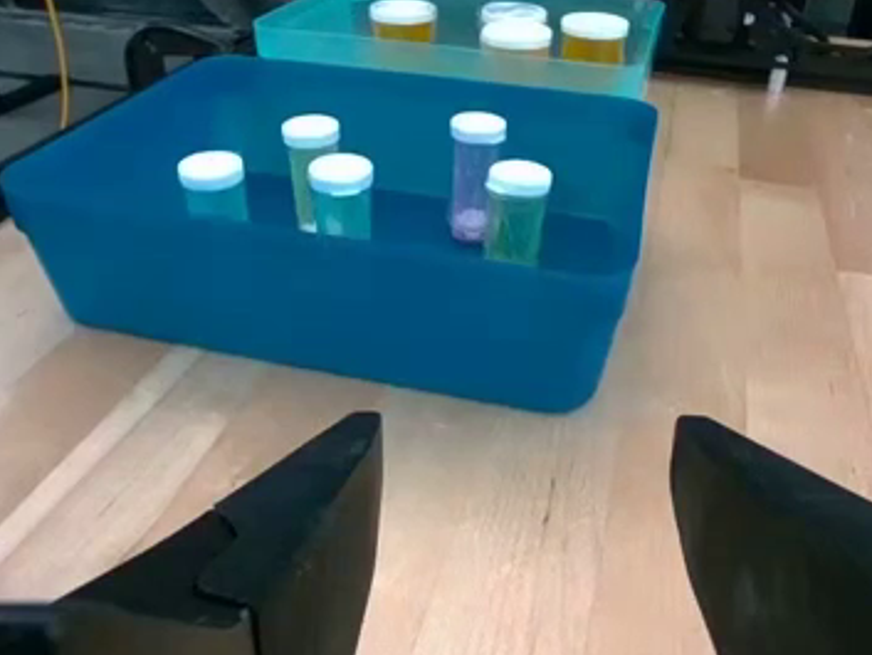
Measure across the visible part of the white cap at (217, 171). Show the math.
True span: about 2.7 cm
Endpoints: (179, 171), (243, 171)
Span in the image = 243 - 179 = 64 px
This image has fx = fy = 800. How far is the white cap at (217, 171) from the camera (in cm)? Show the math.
Distance from the camera = focal length * true span / span in the image = 800 * 2.7 / 64 = 33.8 cm
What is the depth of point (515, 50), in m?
0.457
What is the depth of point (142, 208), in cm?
30.4
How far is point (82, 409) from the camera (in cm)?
30.9
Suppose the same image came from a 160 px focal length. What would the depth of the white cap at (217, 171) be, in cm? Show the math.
Distance from the camera = focal length * true span / span in the image = 160 * 2.7 / 64 = 6.8 cm
